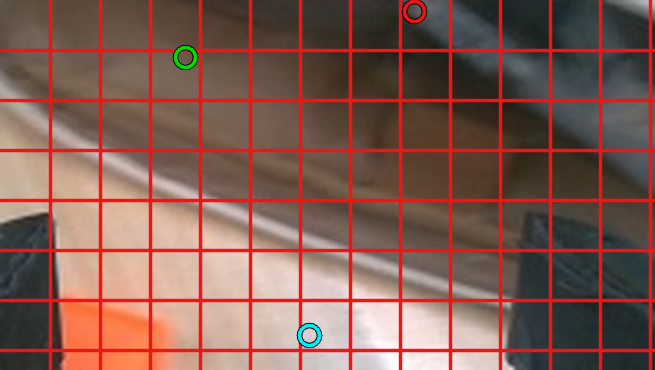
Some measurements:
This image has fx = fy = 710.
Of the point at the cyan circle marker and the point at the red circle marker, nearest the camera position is the point at the cyan circle marker.
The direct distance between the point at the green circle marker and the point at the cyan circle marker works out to 74 millimeters.
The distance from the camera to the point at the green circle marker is 173 millimeters.
